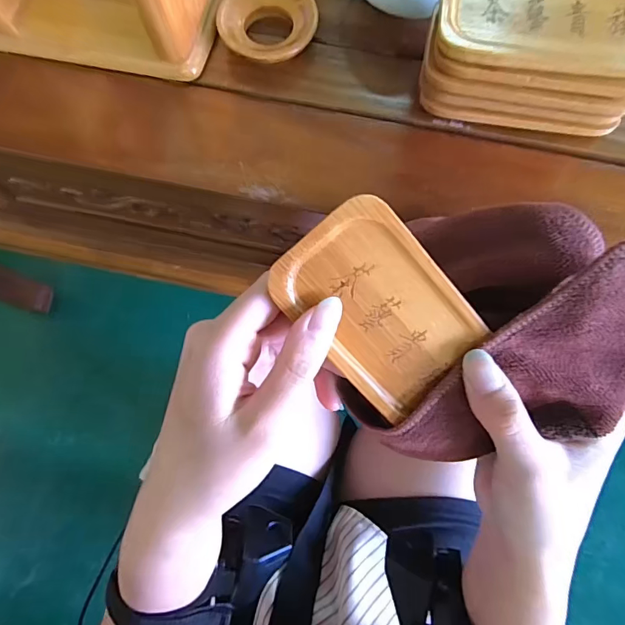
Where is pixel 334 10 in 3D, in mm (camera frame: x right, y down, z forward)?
(14, -191, 276)

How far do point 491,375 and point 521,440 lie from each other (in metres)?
0.028

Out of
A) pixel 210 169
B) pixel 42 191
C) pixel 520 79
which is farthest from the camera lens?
pixel 42 191

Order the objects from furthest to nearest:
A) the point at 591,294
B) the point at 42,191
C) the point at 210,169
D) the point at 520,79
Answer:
the point at 42,191
the point at 210,169
the point at 520,79
the point at 591,294

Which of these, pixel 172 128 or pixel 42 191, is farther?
pixel 42 191

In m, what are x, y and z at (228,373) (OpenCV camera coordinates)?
(-0.033, 0.024, 0.174)

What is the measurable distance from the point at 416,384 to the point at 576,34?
0.587 feet

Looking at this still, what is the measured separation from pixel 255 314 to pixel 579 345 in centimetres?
13.2

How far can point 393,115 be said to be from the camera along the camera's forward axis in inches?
10.12

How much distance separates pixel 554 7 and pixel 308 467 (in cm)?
40.8

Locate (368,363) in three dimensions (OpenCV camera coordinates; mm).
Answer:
(24, 22, 193)

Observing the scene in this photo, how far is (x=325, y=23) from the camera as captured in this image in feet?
0.902

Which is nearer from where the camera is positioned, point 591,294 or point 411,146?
point 591,294

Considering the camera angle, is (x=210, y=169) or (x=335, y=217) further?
(x=210, y=169)

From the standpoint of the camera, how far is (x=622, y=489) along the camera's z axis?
1.006m

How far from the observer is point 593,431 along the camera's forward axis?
7.30 inches

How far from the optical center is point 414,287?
0.179m

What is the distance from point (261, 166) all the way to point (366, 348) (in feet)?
0.415

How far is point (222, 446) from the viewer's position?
0.566 ft

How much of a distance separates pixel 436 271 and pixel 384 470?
1.102 feet

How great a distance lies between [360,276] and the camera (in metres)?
0.178

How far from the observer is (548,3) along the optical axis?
0.206 metres

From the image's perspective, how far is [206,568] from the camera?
0.794ft
